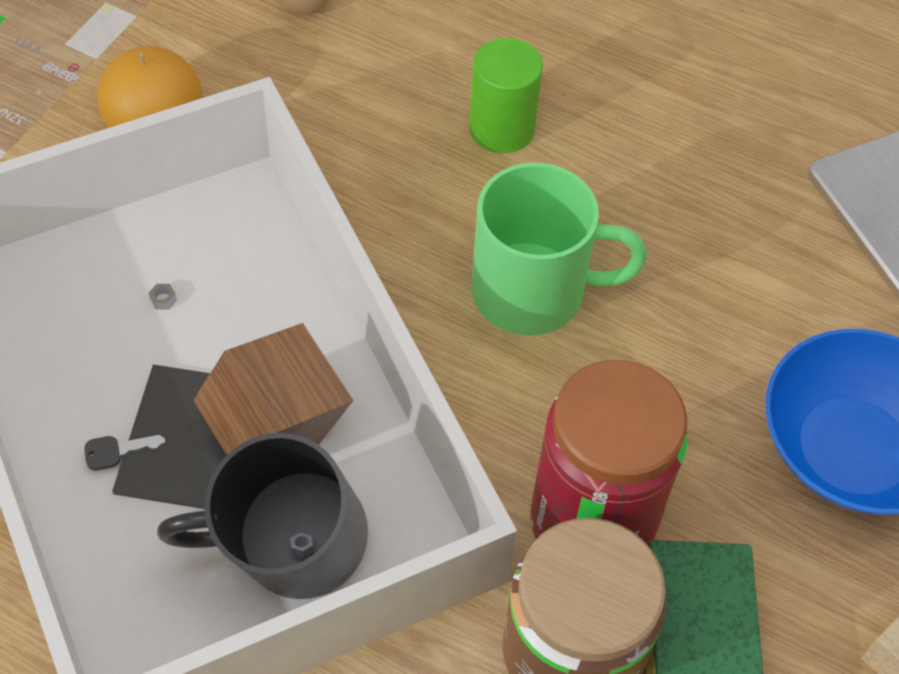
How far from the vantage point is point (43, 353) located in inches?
37.47

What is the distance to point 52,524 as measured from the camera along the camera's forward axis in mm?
885

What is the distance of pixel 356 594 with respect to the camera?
790 millimetres

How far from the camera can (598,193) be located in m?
1.04

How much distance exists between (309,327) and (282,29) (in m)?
0.28

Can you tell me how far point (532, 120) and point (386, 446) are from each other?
11.00 inches

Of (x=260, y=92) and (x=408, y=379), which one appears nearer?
(x=408, y=379)

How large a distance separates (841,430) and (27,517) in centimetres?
52.0

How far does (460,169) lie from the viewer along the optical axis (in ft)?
3.45

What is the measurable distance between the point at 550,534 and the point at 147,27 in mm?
566

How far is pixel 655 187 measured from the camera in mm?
1049

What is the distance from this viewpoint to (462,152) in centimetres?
106.1

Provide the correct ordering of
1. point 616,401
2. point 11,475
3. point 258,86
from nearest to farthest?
point 616,401 < point 11,475 < point 258,86

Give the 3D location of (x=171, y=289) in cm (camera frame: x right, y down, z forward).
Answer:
(-18.9, -3.2, 97.3)

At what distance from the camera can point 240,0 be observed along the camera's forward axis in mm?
1139

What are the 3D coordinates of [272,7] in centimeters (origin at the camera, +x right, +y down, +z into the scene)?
(-14.1, -26.1, 113.6)

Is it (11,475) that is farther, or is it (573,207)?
(573,207)
